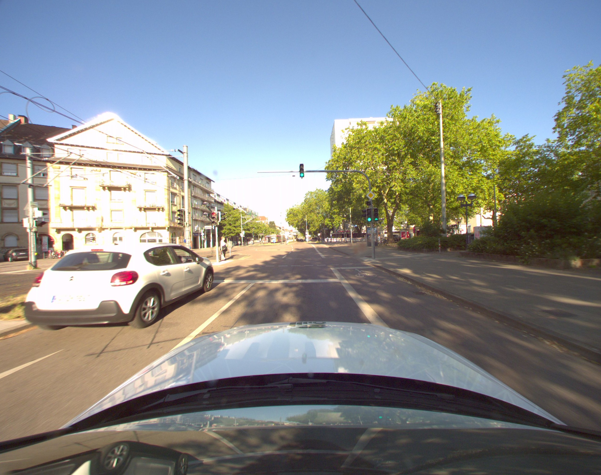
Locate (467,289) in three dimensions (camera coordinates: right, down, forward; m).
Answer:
(4.08, 1.33, 5.64)

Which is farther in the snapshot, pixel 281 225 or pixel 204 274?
pixel 281 225

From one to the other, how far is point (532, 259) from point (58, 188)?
56982mm

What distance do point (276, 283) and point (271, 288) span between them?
0.67 metres

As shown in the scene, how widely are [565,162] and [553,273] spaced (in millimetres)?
37137

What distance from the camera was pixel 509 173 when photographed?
124ft

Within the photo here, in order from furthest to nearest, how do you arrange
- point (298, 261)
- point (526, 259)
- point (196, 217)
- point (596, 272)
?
point (196, 217), point (298, 261), point (526, 259), point (596, 272)

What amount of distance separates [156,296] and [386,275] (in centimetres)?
764

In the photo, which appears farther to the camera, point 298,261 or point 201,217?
point 201,217

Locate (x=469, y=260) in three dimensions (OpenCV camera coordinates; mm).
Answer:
(7843, 1121, 10725)

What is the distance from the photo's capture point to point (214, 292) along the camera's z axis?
657 centimetres

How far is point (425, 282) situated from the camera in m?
6.76

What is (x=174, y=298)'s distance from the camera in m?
4.75

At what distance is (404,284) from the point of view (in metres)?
7.18

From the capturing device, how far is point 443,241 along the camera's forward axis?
1585 centimetres

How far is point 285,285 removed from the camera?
7.37m

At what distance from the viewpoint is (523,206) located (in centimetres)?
828

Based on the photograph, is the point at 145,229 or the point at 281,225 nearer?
the point at 145,229

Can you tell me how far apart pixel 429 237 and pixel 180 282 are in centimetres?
1666

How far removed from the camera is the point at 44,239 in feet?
119

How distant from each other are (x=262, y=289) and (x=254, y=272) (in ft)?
11.2

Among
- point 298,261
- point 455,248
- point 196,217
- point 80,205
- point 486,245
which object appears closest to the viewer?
point 486,245

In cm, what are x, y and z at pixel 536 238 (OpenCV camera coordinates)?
(881, 8, 855)
